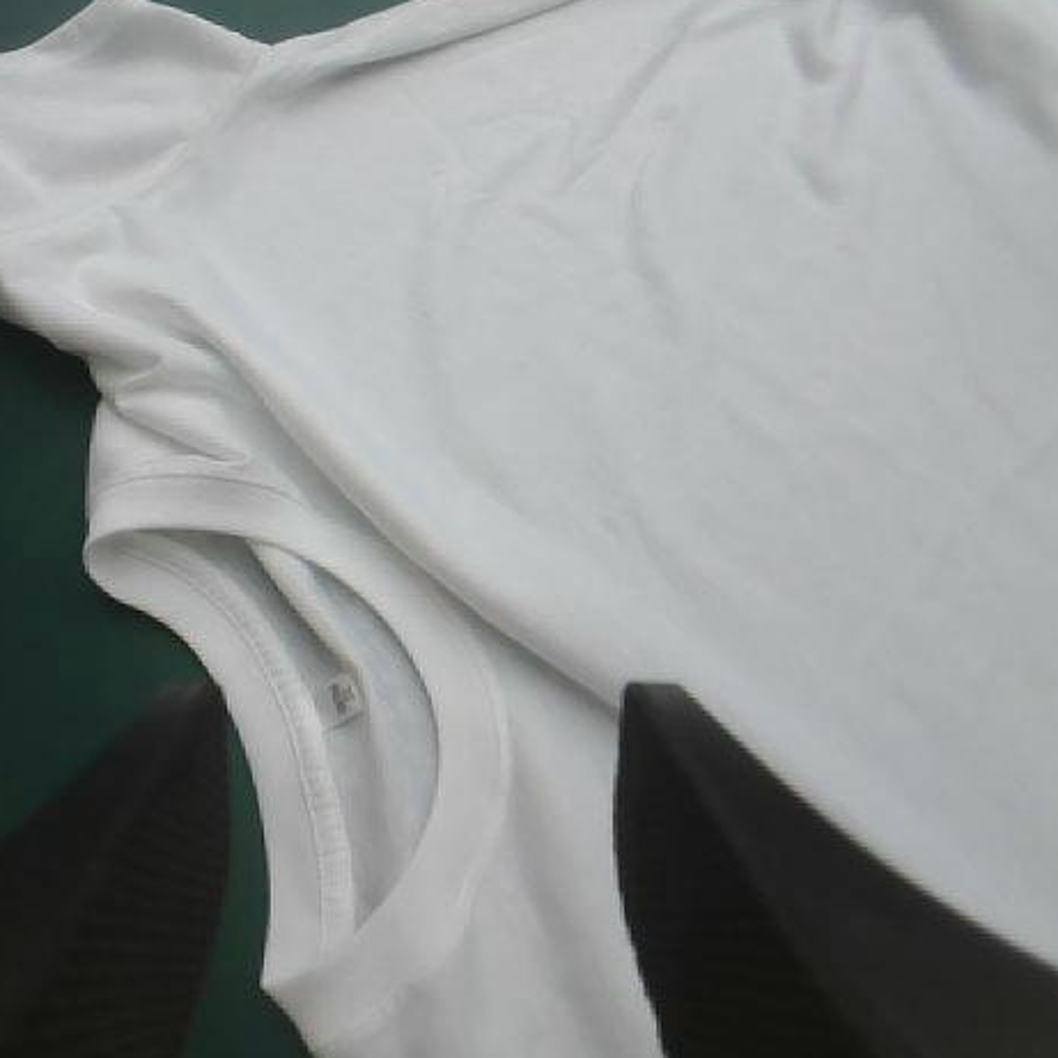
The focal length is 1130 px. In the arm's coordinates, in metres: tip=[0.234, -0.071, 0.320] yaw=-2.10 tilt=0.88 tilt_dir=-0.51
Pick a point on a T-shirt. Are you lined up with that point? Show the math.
T-shirt: at (561, 336)
Going straight down, the gripper lands at: (452, 990)
Offset right in the picture ≈ 0.053 m
Offset up in the picture ≈ 0.235 m
Picture right, in the arm's axes = (cos(yaw), sin(yaw)) = (cos(-2.10), sin(-2.10)) = (-0.505, -0.863)
Picture up, in the arm's axes = (-sin(yaw), cos(yaw)) = (0.863, -0.505)
Move = offset right × picture right + offset up × picture up = 0.053 × (-0.505, -0.863) + 0.235 × (0.863, -0.505) = (0.176, -0.164) m
Goal = tip + move = (0.234, -0.071) + (0.176, -0.164) = (0.410, -0.235) m
Distance to move = √(0.176² + (-0.164)²) = 0.241 m
Lined up (within 0.02 m)? 0.241 ≥ 0.02, so no
